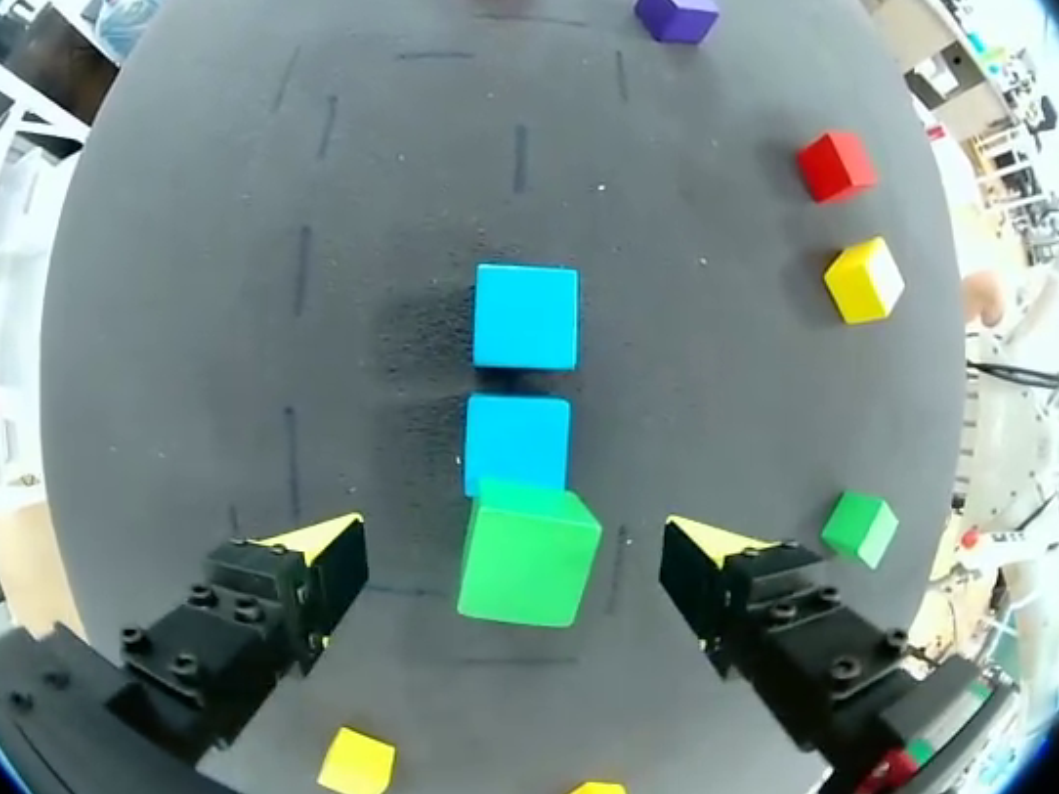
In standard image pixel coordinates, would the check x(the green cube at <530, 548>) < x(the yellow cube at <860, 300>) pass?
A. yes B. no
A. yes

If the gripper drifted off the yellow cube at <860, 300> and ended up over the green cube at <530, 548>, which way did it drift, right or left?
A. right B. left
B. left

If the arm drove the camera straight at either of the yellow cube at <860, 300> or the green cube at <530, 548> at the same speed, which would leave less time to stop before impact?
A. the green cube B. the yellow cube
A. the green cube

